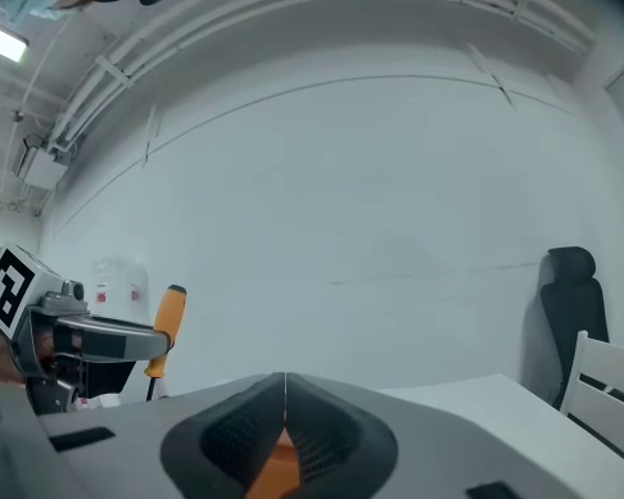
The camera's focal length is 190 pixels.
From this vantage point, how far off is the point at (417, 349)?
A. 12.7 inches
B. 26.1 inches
B. 26.1 inches
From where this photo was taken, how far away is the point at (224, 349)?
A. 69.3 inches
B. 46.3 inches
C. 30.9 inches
C. 30.9 inches
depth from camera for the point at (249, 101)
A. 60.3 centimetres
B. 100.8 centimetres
B. 100.8 centimetres
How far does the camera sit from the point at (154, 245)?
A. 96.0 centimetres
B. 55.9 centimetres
A. 96.0 centimetres
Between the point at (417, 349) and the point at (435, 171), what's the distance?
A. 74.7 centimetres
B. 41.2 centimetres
A. 74.7 centimetres
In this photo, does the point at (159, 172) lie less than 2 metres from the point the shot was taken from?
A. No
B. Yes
B. Yes
